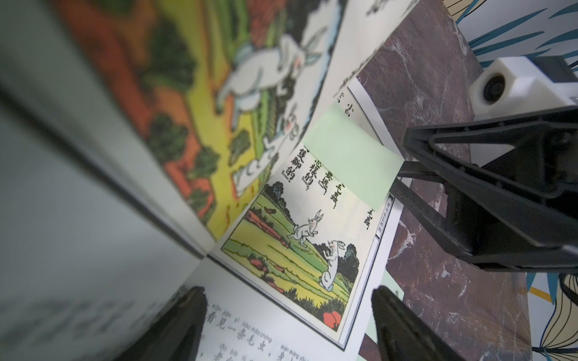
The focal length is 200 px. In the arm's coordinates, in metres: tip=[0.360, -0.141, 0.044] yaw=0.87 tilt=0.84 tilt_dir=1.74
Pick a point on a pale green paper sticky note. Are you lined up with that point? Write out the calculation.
Pale green paper sticky note: at (362, 163)
Spot straight below the gripper: (260, 277)
Gap right in the picture ≈ 0.083 m
Gap up in the picture ≈ 0.071 m
Picture right, in the arm's axes = (cos(yaw), sin(yaw)) = (cos(0.87), sin(0.87)) = (0.645, 0.764)
Picture up, in the arm's axes = (-sin(yaw), cos(yaw)) = (-0.764, 0.645)
Move = gap right × picture right + gap up × picture up = 0.083 × (0.645, 0.764) + 0.071 × (-0.764, 0.645) = (-0.001, 0.109) m
Target = tip + move = (0.360, -0.141) + (-0.001, 0.109) = (0.359, -0.032) m
Distance to move = √((-0.001)² + 0.109²) = 0.109 m
Lined up (within 0.02 m)? 0.109 ≥ 0.02, so no
